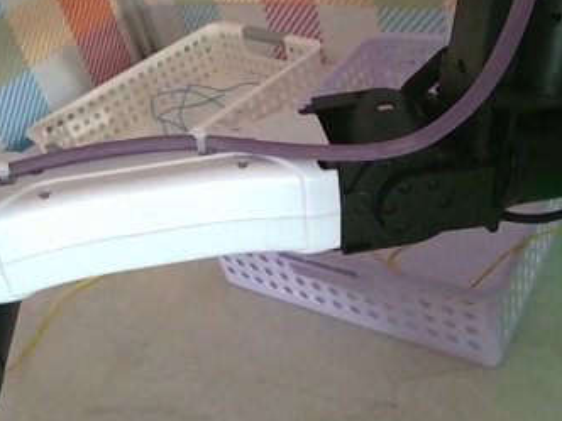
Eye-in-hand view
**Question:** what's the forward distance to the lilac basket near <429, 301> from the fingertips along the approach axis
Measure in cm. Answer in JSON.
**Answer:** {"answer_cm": 27.2}

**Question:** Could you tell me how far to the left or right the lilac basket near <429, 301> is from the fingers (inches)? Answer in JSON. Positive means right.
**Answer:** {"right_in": 4.2}

